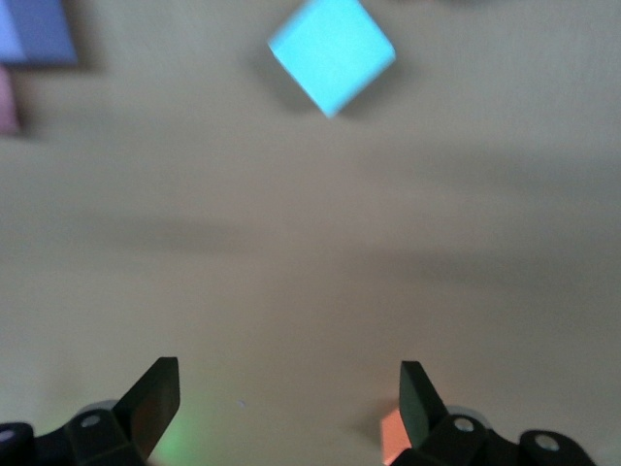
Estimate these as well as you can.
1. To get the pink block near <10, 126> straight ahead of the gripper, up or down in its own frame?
It's up in the gripper's frame.
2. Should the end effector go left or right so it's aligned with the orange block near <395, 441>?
Right for the orange block near <395, 441>.
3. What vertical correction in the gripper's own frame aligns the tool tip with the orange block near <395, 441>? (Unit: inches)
It's 8 inches down in the gripper's frame.
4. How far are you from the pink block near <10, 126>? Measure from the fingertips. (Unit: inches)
I estimate 13 inches.
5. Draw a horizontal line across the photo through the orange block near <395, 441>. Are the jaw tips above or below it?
In the photo, the jaw tips are above the orange block near <395, 441>.
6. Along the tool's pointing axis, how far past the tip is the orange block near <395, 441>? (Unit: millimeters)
The orange block near <395, 441> is 247 millimeters ahead.
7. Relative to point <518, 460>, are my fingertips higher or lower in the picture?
In the picture, the fingertips appear higher than point <518, 460>.
